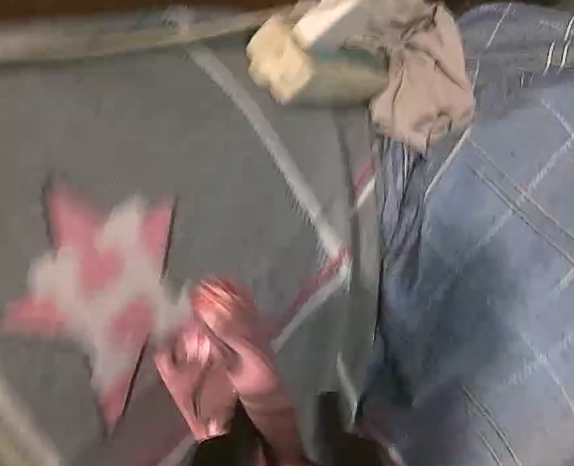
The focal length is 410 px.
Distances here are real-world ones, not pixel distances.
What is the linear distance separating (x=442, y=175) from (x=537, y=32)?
163mm

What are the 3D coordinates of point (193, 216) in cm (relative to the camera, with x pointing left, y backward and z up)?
(4.1, -17.9, 0.8)

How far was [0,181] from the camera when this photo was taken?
12.3cm

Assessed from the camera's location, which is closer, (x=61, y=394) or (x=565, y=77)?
(x=61, y=394)

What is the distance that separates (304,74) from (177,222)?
11.8cm

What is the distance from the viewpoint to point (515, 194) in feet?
0.772

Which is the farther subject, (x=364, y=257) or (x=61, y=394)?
(x=364, y=257)

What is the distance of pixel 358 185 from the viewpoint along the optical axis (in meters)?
0.256

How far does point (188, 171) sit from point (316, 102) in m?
0.107

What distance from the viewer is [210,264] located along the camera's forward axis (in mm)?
181

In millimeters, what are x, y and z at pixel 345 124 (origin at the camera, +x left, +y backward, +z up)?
(-38, -262, 73)

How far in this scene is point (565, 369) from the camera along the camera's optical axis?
0.777 feet

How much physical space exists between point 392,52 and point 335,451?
27.8 cm

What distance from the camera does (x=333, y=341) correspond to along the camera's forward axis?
232 mm

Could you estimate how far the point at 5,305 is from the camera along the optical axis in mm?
117

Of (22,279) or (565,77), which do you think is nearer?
(22,279)

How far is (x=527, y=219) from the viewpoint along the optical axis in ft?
0.767
